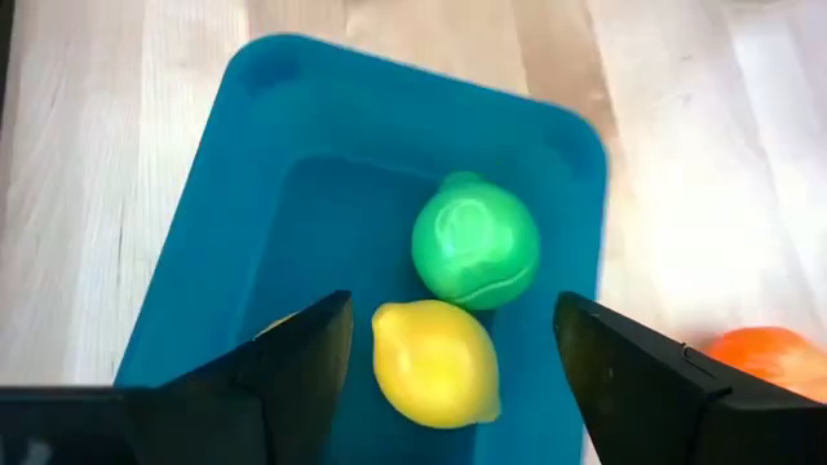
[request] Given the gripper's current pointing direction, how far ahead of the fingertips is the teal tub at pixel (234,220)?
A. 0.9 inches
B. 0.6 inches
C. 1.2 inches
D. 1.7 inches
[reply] D.
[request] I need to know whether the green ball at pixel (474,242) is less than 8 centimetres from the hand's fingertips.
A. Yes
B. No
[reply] A.
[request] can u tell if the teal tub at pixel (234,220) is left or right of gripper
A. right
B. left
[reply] B.
